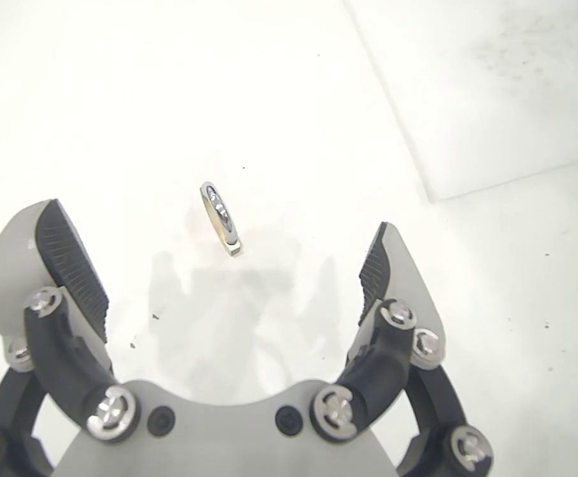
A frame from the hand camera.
In this image, is point (455,48) over 100 mm away from the camera? Write 1 for yes and 0 for no.
=> 1
How far is the small padlock at pixel (221,220) from where the picture was taken? [millimeters] No need to be exact.
=> 160
What depth does the camera see point (135,11) at? [millimeters] No need to be exact.
=> 226
